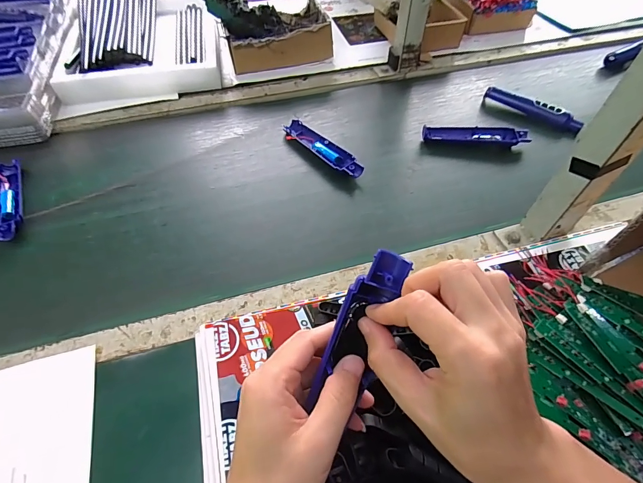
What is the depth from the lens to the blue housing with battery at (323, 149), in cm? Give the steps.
Edge pixels: (284, 126), (360, 175)
Real span across the view ≈ 14.9 cm
Span in the image = sqrt((360 - 284)^2 + (175 - 126)^2) = 90 px
Focal length ≈ 360 px
Depth = focal length * real span / span in the image = 360 * 14.9 / 90 = 59.6 cm
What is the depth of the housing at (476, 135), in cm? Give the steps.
Edge pixels: (422, 131), (531, 139)
Real span across the view ≈ 18.6 cm
Span in the image = sqrt((531 - 422)^2 + (139 - 131)^2) = 109 px
Depth = focal length * real span / span in the image = 360 * 18.6 / 109 = 61.4 cm
